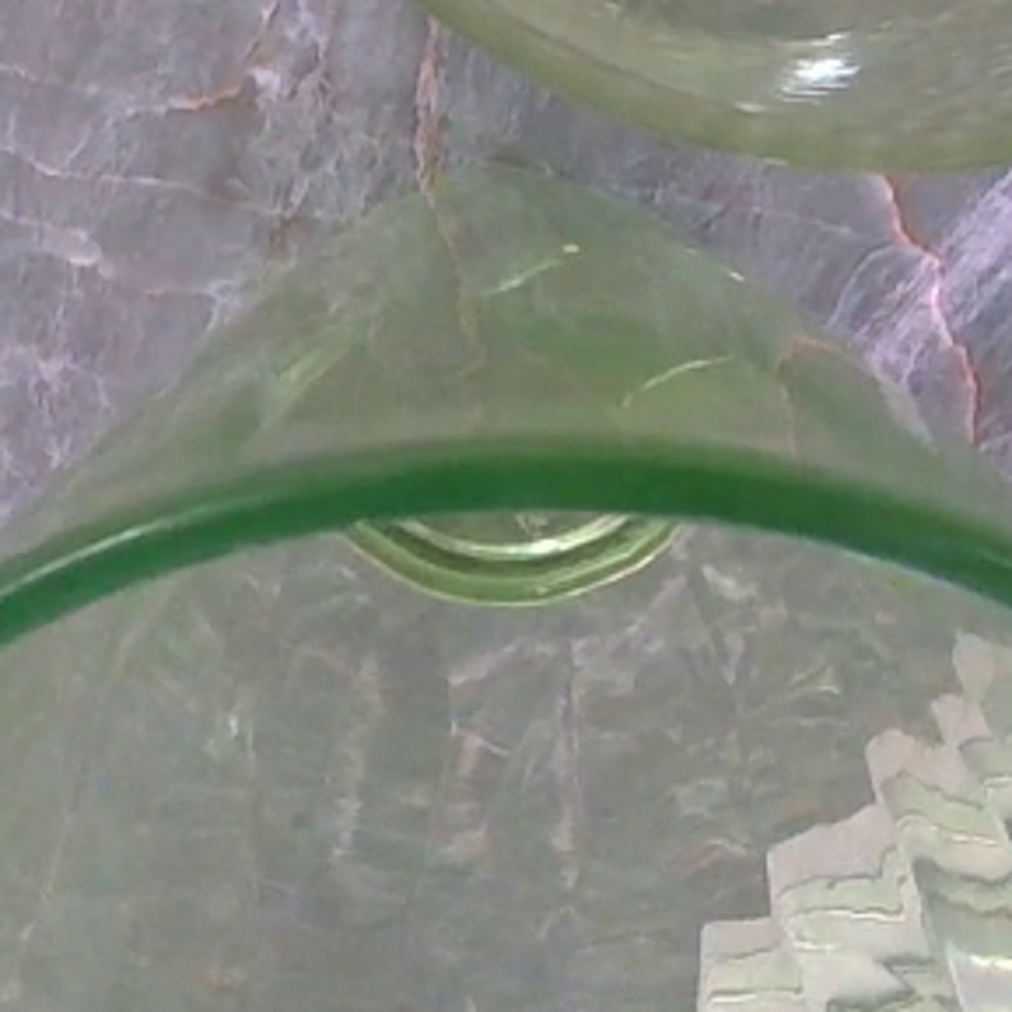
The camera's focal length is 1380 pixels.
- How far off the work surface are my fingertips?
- 10.4 centimeters
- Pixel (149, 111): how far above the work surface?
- 0.0 centimeters
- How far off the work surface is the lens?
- 18.4 centimeters
